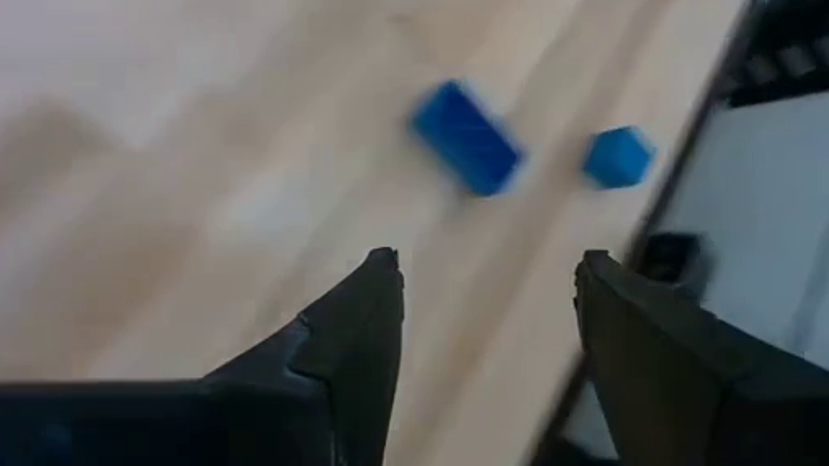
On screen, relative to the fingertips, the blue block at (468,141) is higher.
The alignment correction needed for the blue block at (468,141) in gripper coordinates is 4 mm right and 27 mm down.
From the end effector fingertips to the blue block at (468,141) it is 195 mm.
